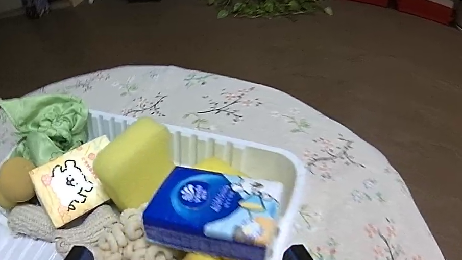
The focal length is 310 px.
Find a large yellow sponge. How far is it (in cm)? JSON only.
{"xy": [135, 162], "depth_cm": 20.3}
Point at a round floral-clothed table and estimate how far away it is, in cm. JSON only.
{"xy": [365, 223], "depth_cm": 20.5}
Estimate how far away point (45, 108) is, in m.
0.283
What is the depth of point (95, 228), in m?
0.221
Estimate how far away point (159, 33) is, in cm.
143.6
